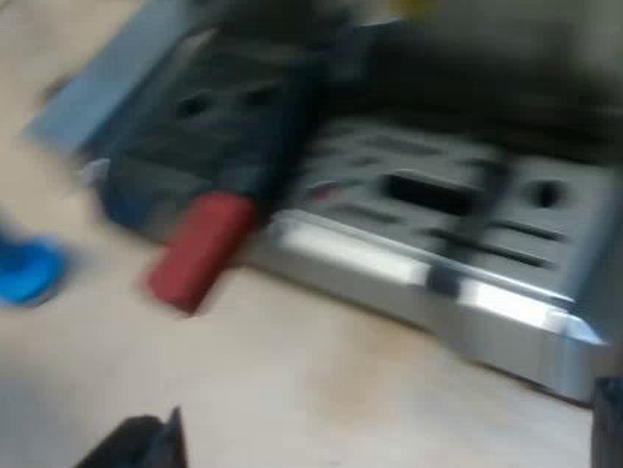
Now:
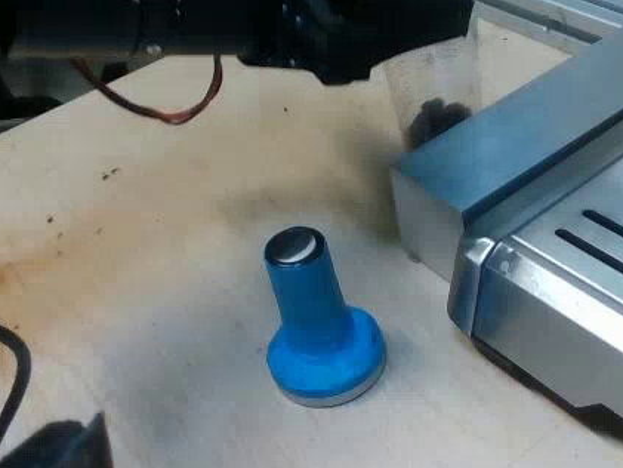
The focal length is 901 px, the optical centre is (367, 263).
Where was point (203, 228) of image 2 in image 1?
out of view
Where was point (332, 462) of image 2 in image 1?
[49, 336]
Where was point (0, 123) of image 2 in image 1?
out of view
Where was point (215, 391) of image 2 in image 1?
out of view
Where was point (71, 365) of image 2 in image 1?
out of view
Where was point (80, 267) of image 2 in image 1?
out of view
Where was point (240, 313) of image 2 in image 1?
out of view
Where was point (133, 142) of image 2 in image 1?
out of view
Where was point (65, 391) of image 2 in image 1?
out of view
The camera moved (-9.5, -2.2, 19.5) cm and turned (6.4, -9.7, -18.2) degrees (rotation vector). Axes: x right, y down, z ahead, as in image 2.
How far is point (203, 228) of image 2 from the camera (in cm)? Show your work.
Same point in image 1: out of view, so can't triangulate
Depth by eye: about 48.1 cm
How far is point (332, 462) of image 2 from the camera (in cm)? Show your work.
Same point in image 1: (49, 336)
Lens distortion: small
Corrected for the turn = (49, 336) rotated by (-6.4, 9.7, 18.2) degrees = (186, 355)
Disparity in x = 186 - 332 = -146 px
Pixels from centre = 186 - 367 = -181 px
Depth = (focal length * move right - pixels from centre * move ahead) / disparity = (901 * (-9.5) - (-181) * 19.5) / (-146) = (-8559.5 - (-3529.5)) / (-146) = -5030 / (-146) = 34.5 cm
